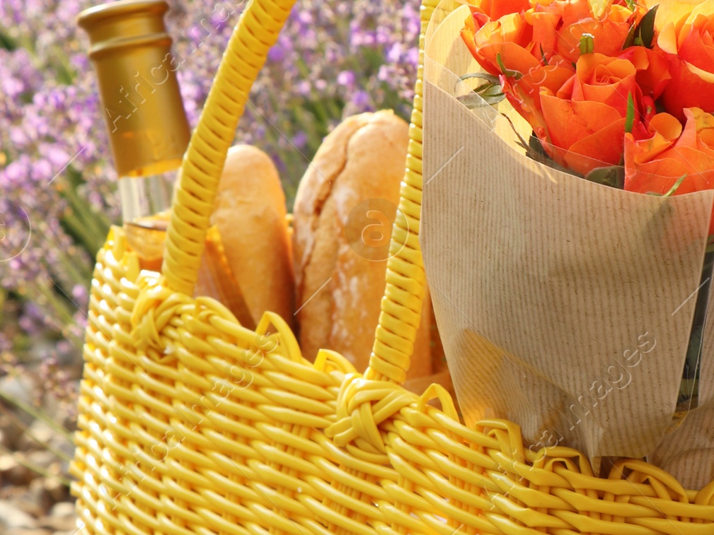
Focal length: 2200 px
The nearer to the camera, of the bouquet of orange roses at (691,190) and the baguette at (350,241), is the bouquet of orange roses.
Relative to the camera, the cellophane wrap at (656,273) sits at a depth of 0.735 metres.
